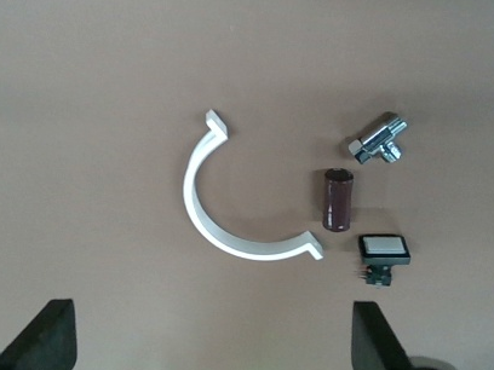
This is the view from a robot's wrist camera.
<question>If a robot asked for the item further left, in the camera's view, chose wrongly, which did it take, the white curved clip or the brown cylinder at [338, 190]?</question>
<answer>The brown cylinder.</answer>
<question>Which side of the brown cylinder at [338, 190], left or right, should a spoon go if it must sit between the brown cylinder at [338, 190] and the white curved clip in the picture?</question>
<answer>Left.</answer>
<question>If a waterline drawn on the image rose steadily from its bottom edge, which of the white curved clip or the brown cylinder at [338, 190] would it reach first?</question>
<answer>The white curved clip.</answer>
